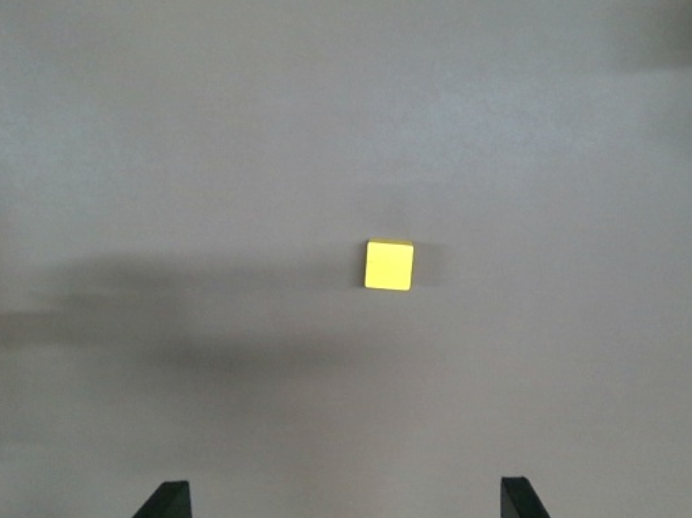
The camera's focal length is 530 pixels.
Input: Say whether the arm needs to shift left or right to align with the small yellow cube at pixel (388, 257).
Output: From what I can see, right.
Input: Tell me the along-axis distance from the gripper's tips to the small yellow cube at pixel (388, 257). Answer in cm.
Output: 40.7cm forward.
